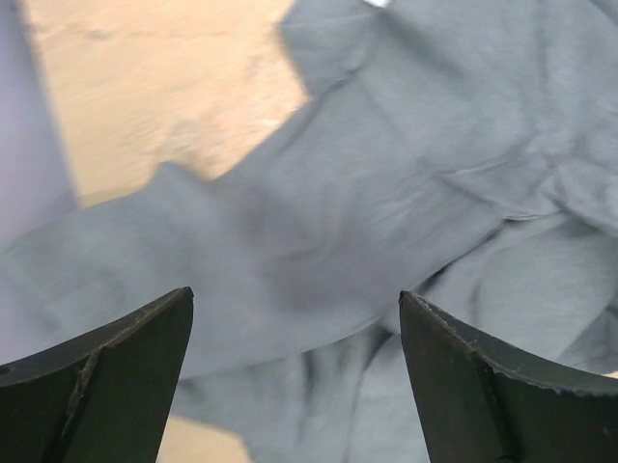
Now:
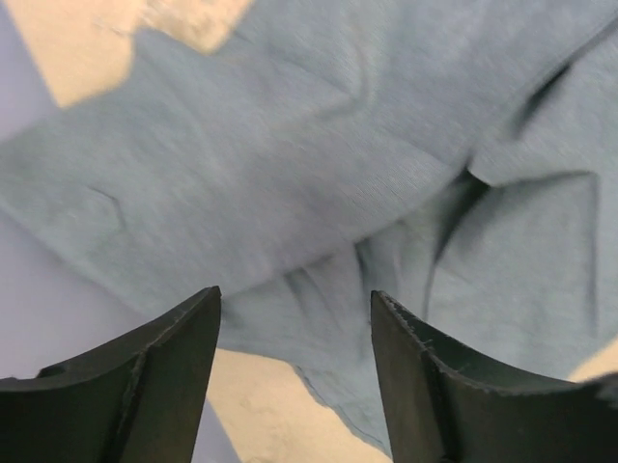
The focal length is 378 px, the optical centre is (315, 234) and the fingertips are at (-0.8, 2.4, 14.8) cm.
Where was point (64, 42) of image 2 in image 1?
[95, 152]
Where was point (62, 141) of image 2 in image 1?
[82, 230]
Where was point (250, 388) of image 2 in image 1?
[200, 455]
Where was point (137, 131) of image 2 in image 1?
[144, 234]
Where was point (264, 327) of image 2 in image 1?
[222, 404]
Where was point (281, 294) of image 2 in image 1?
[241, 381]
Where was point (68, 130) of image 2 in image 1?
[87, 224]
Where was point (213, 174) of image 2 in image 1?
[202, 278]
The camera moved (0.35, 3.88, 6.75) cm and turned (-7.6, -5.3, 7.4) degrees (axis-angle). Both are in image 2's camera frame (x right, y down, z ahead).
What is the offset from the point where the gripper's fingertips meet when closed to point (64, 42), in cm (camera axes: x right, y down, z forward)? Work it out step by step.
Same point in image 1: (95, 152)
Lens distortion: small
With the camera's turn undone = (95, 152) rotated by (7.6, 5.3, -7.4) degrees = (122, 130)
Parallax in y = 130 − 42 = 88 px
Pixels from centre = 130 − 234 = -104 px
Depth = (focal length × move down − pixels from centre × move ahead) ÷ parallax = (378 × 3.88 − (-104) × 6.75) ÷ 88 = (1466.64 − (-702)) ÷ 88 = 2168.64 ÷ 88 = 24.6 cm
Right of the camera ≈ -16.6 cm
Down from the camera ≈ -12.6 cm
Offset = (right, down, depth) − fingertips = (-16.6, -12.6, 24.6) − (-0.8, 2.4, 14.8) = (-15.8, -15.0, 9.8) cm
Between the fingers? no
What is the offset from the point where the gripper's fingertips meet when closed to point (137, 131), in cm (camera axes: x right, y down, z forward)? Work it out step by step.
Same point in image 1: (144, 234)
Lens distortion: small
With the camera's turn undone = (144, 234) rotated by (7.6, 5.3, -7.4) degrees = (182, 204)
Parallax in y = 204 − 131 = 73 px
Pixels from centre = 204 − 234 = -30 px
Depth = (focal length × move down − pixels from centre × move ahead) ÷ parallax = (378 × 3.88 − (-30) × 6.75) ÷ 73 = (1466.64 − (-202.5)) ÷ 73 = 1669.14 ÷ 73 = 22.9 cm
Right of the camera = (x − centre x) × depth ÷ focal length = (137 − 315) × 22.9 ÷ 378 = -10.8 cm
Down from the camera = (y − centre y) × depth ÷ focal length = (131 − 234) × 22.9 ÷ 378 = -6.2 cm
Offset = (right, down, depth) − fingertips = (-10.8, -6.2, 22.9) − (-0.8, 2.4, 14.8) = (-10.0, -8.6, 8.1) cm
Between the fingers? no
